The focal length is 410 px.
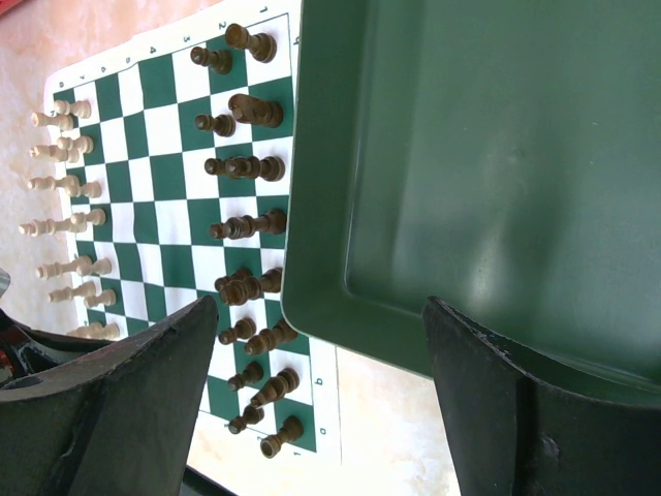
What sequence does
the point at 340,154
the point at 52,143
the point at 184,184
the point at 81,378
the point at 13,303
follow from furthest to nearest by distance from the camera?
the point at 13,303
the point at 52,143
the point at 184,184
the point at 340,154
the point at 81,378

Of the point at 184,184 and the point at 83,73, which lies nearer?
the point at 184,184

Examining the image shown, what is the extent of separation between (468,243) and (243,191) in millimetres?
159

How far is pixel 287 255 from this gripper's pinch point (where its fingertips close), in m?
0.059

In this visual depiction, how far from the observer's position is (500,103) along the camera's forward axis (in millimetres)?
194

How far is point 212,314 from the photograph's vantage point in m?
0.141

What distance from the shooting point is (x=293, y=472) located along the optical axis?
30.7 cm

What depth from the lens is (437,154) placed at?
21.4cm

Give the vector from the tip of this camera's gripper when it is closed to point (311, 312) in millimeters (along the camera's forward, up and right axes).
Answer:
(70, -13, -7)

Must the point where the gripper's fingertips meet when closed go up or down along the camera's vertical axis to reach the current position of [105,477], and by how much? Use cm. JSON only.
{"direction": "down", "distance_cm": 2.2}

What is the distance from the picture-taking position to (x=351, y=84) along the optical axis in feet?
0.723

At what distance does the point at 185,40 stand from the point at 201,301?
9.69 inches

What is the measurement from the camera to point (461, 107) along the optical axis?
0.669ft

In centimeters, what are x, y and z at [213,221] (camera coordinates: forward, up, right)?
(31.0, 2.3, -9.0)

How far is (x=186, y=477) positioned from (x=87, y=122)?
0.354 m

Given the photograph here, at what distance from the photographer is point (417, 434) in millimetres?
247

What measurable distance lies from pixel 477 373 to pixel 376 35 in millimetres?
193

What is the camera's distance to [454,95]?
0.672 ft

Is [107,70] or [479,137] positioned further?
[107,70]

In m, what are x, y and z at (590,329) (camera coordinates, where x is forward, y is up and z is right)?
(0.188, -0.036, 0.122)

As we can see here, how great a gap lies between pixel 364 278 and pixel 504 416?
16.6 cm

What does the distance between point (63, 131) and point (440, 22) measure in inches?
15.13

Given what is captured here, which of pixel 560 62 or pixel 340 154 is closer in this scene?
pixel 560 62

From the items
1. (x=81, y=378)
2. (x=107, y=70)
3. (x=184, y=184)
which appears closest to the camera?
(x=81, y=378)

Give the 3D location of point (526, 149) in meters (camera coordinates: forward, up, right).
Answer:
(0.191, 0.049, 0.093)

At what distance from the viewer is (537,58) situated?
18.3 centimetres

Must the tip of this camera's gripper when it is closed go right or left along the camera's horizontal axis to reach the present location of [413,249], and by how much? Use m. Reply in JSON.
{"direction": "right", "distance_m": 0.051}
